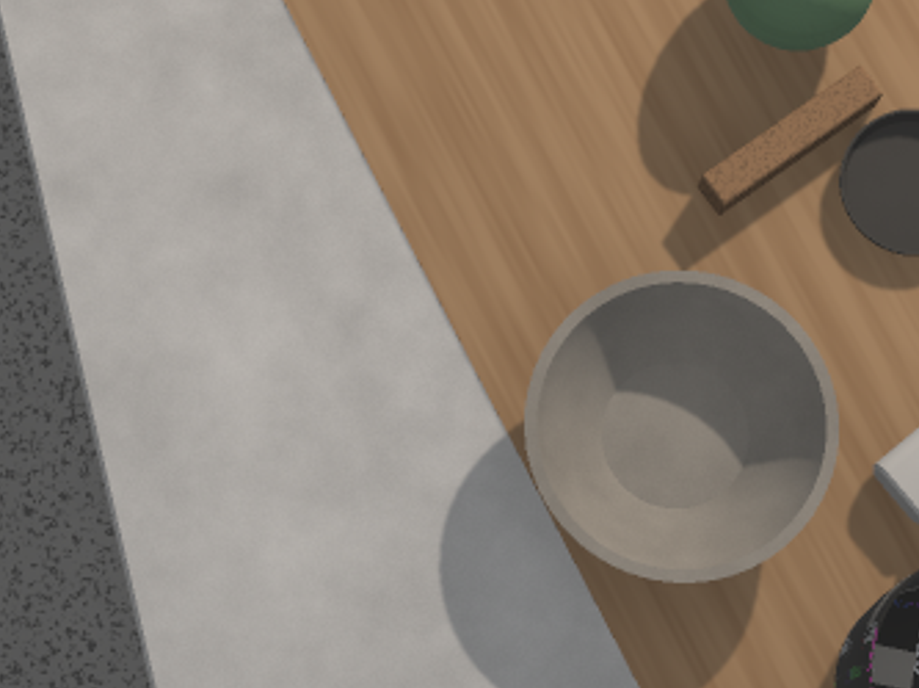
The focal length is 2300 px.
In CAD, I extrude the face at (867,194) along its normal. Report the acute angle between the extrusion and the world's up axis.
~0°
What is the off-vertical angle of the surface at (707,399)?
~90°
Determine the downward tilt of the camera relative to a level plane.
~80°
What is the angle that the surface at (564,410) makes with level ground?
~48°
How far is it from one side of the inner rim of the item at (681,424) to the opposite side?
~101 millimeters
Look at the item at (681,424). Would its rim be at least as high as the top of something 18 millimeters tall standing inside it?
Yes
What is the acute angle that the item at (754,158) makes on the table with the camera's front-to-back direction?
~57°
